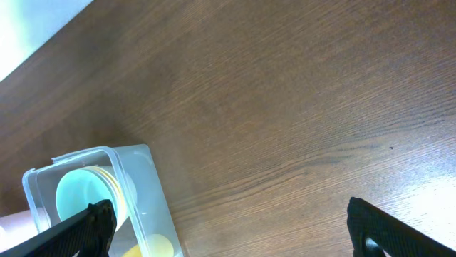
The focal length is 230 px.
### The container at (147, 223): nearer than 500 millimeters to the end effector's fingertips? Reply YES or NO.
YES.

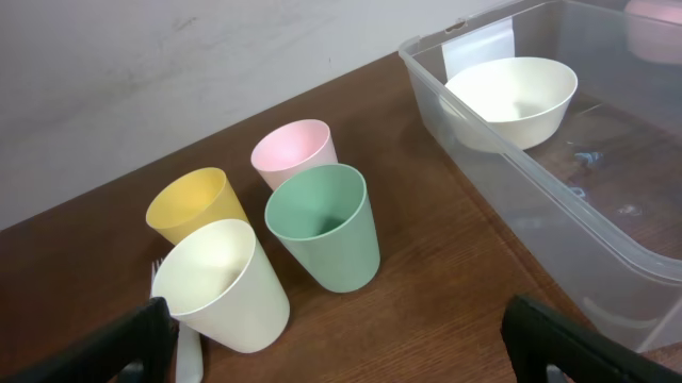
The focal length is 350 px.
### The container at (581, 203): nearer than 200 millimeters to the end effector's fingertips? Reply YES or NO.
YES.

